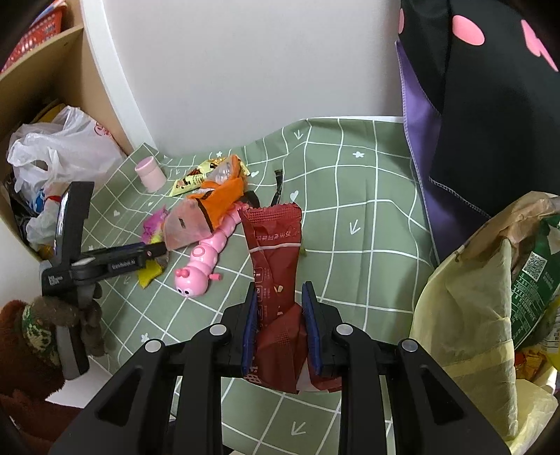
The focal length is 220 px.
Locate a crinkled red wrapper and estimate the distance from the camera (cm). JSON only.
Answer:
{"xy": [277, 252], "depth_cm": 10.3}

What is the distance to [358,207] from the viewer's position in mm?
195

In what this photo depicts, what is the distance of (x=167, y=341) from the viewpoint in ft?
0.62

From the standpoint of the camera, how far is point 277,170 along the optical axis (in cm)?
29.5

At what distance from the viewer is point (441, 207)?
0.592 feet

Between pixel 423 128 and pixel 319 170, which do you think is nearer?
pixel 423 128

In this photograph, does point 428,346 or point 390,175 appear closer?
point 428,346

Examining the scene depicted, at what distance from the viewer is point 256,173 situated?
31.7cm

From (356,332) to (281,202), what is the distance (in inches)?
8.31

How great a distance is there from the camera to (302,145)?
257 millimetres

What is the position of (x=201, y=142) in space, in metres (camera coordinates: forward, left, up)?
(0.417, 0.169, 0.201)

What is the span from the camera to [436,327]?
3.99 inches

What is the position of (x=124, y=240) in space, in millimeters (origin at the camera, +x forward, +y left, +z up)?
(305, 268, -10)

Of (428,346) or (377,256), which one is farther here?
(377,256)

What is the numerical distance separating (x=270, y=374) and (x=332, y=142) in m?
0.24

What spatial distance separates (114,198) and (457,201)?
0.59m

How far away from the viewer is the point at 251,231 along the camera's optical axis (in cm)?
10.4

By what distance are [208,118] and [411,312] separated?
439 millimetres
